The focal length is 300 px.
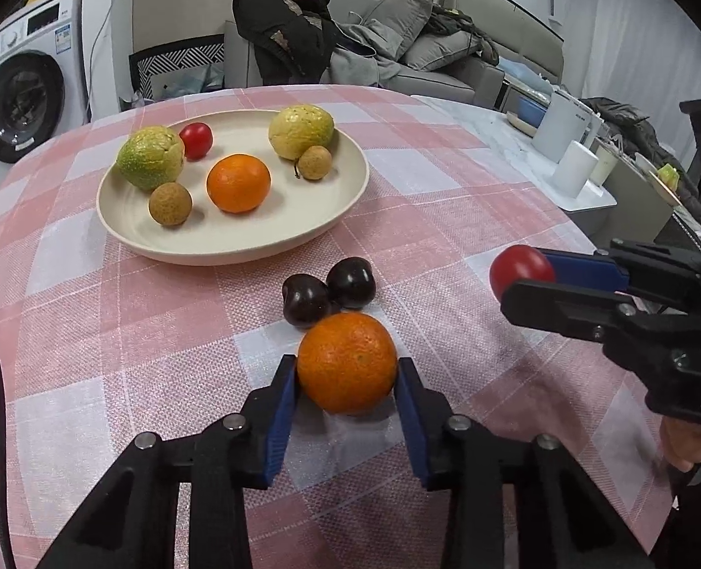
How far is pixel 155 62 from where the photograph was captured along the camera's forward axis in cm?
122.6

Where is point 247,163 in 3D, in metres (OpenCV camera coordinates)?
(-0.072, -0.085, 0.193)

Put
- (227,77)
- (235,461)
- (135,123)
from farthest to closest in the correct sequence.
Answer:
(227,77) > (135,123) > (235,461)

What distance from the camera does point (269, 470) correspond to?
0.07m

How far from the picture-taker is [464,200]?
0.29m

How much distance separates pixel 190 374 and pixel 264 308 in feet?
0.19

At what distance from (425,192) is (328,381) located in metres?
0.23

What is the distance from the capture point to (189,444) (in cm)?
7.0

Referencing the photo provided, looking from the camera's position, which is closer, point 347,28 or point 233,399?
point 233,399

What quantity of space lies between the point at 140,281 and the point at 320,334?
0.13 meters

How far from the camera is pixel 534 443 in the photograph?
6.4 centimetres

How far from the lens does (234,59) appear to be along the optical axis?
3.738 ft

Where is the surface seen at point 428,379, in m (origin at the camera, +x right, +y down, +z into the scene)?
(0.043, 0.052, 0.157)

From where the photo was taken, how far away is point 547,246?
0.27 meters

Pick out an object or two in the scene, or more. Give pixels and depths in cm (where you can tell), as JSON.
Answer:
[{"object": "orange", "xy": [347, 363], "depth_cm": 10.9}, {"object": "cream plate", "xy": [256, 243]}]

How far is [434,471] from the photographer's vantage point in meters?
0.06

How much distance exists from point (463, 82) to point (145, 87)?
207.4 centimetres

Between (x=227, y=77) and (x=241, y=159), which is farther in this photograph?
(x=227, y=77)
